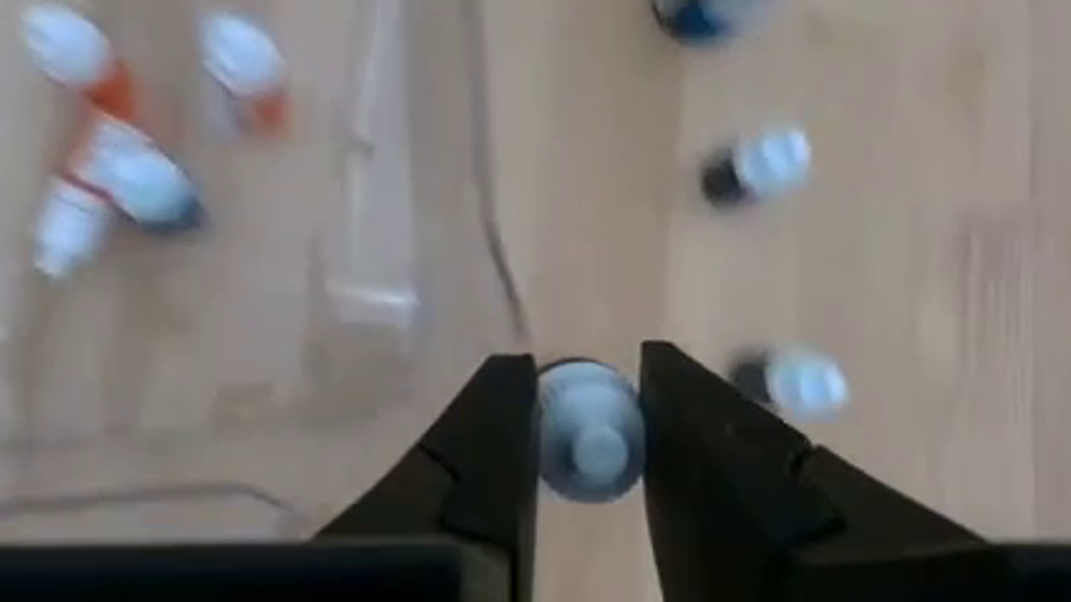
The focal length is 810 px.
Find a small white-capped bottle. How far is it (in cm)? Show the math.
Pixel: (583, 426)
Edge pixels: (590, 361), (590, 502)
Size in pixels = 502 − 361 = 141 px
Real size ≈ 1.7 cm
Distance = focal length × real size / size in pixels = 810 × 1.7 / 141 = 9.8 cm
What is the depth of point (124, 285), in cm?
24.0
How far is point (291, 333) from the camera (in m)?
0.247
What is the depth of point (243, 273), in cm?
24.7
